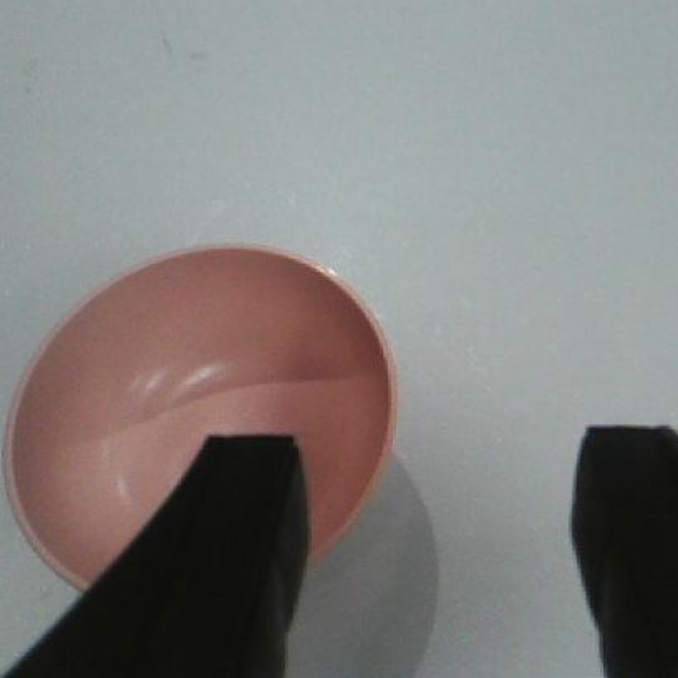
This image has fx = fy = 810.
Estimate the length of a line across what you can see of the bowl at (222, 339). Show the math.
True size ≈ 13.3 cm
Edges: (6, 434), (394, 384)
Size in pixels = √((394 - 6)² + (434 - 384)²) = 391 px
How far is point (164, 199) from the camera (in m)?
0.400
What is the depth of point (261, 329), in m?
0.330
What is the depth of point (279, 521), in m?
0.090
